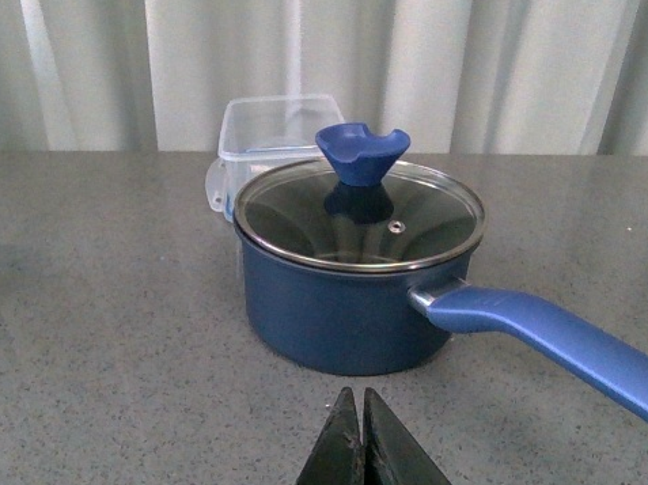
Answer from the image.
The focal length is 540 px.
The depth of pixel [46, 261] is 47.7 centimetres.
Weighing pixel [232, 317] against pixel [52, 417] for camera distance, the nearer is pixel [52, 417].
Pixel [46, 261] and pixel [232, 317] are 19.7 centimetres apart.
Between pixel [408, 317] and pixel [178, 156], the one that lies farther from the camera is pixel [178, 156].
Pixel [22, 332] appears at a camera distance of 38.7 centimetres.
